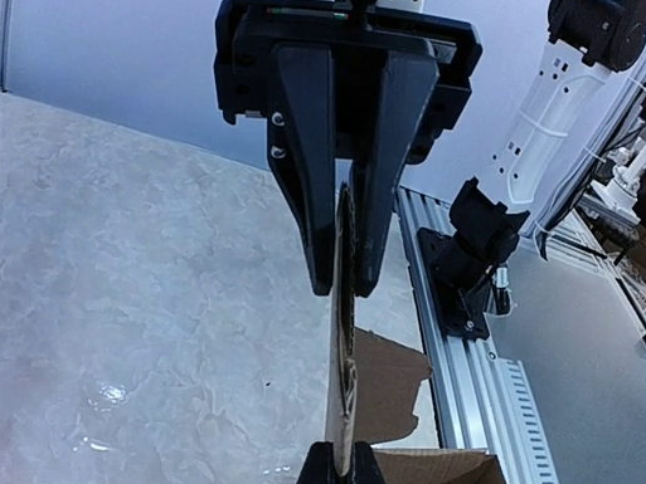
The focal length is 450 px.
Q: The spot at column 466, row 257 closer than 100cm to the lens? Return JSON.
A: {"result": true}
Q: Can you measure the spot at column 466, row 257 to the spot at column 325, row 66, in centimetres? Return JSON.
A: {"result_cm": 43.8}
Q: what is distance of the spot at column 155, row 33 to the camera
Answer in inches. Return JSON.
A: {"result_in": 22.4}
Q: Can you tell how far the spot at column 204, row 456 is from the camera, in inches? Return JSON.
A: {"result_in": 11.8}
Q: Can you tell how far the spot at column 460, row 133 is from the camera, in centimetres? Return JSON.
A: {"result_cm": 68.8}
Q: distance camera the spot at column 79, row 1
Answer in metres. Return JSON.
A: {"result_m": 0.528}
